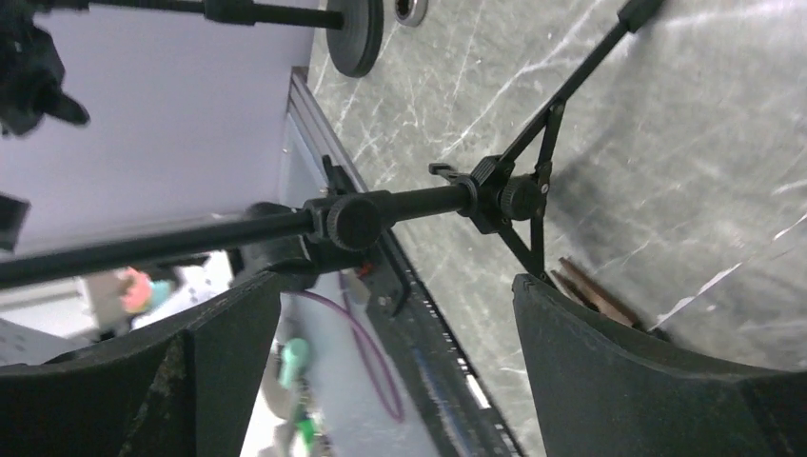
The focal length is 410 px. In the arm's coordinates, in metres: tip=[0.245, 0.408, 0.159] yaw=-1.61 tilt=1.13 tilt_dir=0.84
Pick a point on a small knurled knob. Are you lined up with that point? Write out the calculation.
Small knurled knob: pixel (520, 199)
Where the gripper would land if it went straight down: (632, 225)
Offset right in the image ≈ -0.026 m
Offset up in the image ≈ 0.016 m
Image right, in the arm's axes = (cos(yaw), sin(yaw)) = (cos(-1.61), sin(-1.61)) = (-0.039, -0.999)
Image up, in the arm's axes = (-sin(yaw), cos(yaw)) = (0.999, -0.039)
Move = offset right * image right + offset up * image up = -0.026 * (-0.039, -0.999) + 0.016 * (0.999, -0.039) = (0.017, 0.025) m
Goal = tip + move = (0.245, 0.408) + (0.017, 0.025) = (0.262, 0.433) m
Distance to move = sqrt(0.017^2 + 0.025^2) = 0.030 m
Lined up (within 0.02 m)? 0.030 >= 0.02, so no
